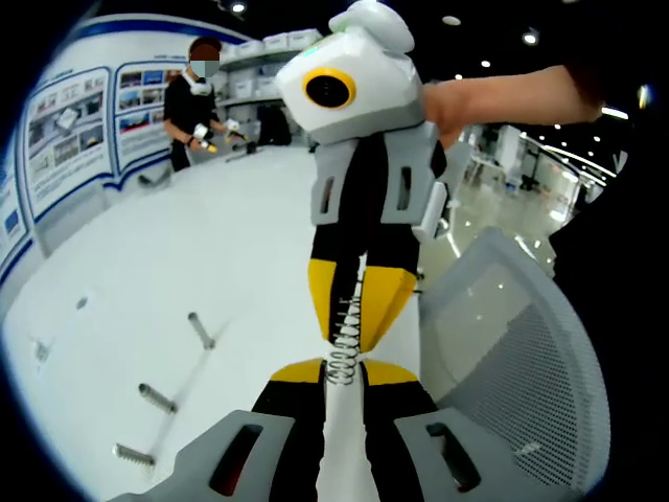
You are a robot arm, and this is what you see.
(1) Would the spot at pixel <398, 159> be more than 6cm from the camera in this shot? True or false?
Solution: true
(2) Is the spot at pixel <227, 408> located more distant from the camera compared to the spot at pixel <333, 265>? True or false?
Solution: true
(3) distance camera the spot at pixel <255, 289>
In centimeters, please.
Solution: 31.1
